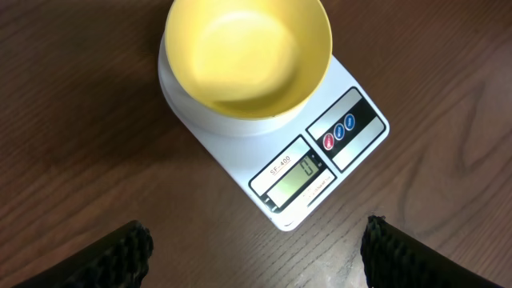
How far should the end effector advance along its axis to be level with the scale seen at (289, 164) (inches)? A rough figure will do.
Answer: roughly 5 in
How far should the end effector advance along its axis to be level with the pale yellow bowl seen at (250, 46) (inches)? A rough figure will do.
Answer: roughly 7 in
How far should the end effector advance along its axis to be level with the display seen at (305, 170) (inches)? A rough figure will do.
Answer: roughly 5 in
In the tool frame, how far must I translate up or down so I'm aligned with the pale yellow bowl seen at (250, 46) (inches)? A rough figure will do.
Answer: 2 in up
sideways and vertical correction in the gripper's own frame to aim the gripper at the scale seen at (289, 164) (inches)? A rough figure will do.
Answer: 1 in right, 2 in down
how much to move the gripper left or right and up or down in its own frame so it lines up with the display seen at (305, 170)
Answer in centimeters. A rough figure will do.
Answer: 4 cm right, 6 cm down
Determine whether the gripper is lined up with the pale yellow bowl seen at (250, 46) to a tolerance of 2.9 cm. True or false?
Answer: false
